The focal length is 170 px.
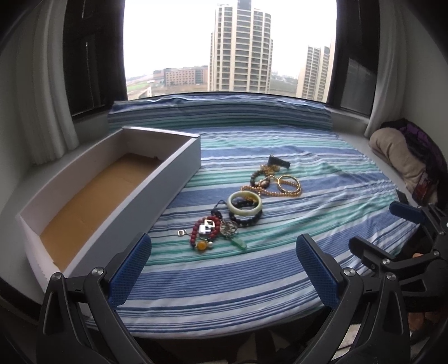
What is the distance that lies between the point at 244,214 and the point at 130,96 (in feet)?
2.865

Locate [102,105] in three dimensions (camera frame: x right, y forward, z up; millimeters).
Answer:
(-670, 711, 447)

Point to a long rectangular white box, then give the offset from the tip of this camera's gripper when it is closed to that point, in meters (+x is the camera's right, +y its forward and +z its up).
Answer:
(157, 184), offset (-0.129, 0.195, 0.037)

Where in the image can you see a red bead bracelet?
(202, 227)

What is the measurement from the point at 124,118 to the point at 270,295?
845mm

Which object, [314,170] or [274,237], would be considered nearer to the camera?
[274,237]

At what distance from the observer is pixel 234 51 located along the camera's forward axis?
28.74 inches

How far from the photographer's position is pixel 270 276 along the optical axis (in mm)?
268

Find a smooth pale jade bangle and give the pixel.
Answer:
[245,203]

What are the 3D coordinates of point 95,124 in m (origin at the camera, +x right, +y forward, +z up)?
(-0.633, 0.652, 0.302)

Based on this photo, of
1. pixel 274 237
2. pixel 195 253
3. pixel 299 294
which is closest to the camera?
pixel 299 294

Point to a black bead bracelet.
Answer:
(247, 222)

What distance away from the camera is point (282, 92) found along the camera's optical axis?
2.997 ft

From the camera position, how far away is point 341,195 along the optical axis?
42.8 cm

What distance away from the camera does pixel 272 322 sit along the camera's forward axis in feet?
0.671

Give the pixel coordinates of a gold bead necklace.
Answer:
(282, 191)

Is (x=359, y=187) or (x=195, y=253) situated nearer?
(x=195, y=253)

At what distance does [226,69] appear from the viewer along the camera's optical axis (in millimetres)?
794

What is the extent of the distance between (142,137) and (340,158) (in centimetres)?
77.1

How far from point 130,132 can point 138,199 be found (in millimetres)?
353

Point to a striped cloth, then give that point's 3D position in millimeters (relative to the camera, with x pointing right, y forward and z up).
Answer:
[280, 274], at (103, 270, -160)

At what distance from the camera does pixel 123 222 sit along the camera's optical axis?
0.251 meters

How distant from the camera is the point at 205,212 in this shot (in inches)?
14.95
